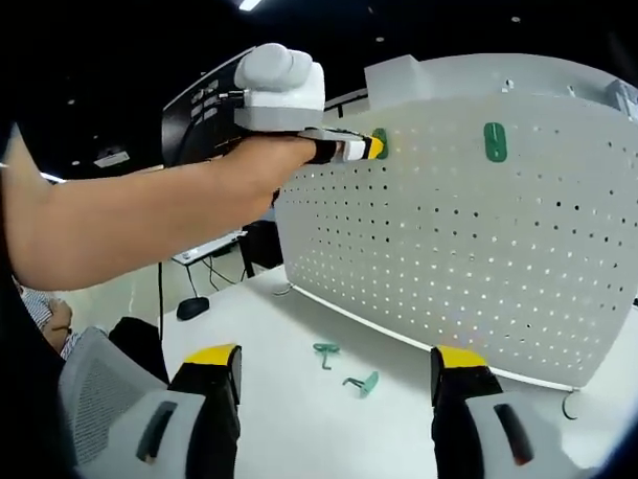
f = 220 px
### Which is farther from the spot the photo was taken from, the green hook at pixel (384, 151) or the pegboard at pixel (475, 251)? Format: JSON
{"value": "green hook"}

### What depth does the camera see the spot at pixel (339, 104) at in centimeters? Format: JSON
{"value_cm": 362.0}

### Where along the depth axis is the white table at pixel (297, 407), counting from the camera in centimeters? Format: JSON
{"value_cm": 23.8}

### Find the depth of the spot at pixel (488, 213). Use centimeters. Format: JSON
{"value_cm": 19.3}

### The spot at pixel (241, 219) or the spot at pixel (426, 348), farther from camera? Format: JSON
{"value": "spot at pixel (426, 348)"}

